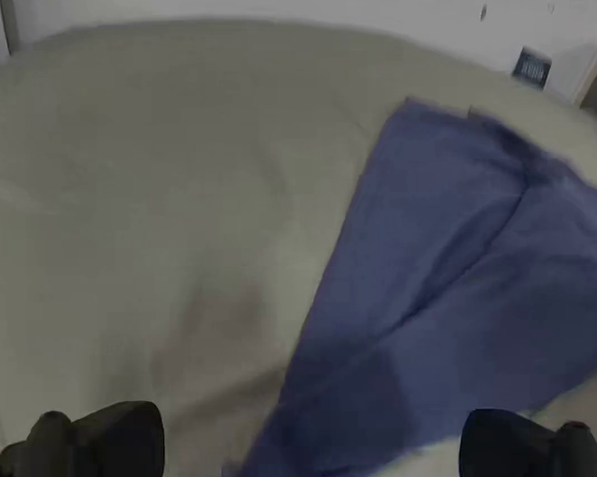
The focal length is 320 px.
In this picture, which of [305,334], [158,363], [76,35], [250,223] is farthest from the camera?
[76,35]

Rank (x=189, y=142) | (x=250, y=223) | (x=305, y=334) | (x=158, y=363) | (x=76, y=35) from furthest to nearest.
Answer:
(x=76, y=35) > (x=189, y=142) > (x=250, y=223) > (x=305, y=334) > (x=158, y=363)

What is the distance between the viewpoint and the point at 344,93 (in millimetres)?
402

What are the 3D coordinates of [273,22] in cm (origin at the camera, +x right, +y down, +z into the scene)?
(-7.2, -58.8, 74.1)

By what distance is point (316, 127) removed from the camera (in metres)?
0.325

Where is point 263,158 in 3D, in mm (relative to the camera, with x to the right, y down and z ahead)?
(-32, -71, 278)

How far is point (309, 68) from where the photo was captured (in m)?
0.453

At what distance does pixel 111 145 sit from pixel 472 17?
3.829 feet

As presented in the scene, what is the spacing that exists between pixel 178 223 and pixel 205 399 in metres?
0.122

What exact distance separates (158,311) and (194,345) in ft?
0.102

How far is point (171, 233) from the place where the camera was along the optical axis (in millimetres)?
211

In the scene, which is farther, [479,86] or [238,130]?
[479,86]

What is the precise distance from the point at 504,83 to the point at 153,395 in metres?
1.015

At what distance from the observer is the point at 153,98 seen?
336mm

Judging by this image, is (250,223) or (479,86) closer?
(250,223)

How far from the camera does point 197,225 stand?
8.59 inches

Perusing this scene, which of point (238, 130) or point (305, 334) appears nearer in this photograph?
point (305, 334)

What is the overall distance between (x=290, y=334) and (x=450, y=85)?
591 millimetres

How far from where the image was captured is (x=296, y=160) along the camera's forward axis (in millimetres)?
281

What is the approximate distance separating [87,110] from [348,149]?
30.7 cm

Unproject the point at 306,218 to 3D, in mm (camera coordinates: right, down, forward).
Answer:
(6, -15, 236)

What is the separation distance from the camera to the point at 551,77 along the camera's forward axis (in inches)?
37.73

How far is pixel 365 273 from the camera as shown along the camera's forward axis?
0.686 ft
